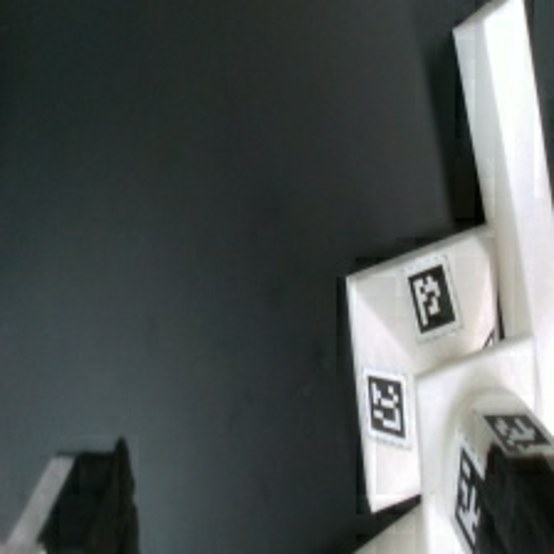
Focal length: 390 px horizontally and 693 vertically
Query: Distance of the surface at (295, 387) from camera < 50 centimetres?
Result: Yes.
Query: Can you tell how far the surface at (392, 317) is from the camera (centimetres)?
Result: Approx. 22.6 centimetres.
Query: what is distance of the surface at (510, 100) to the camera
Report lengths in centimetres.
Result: Approx. 19.6 centimetres.
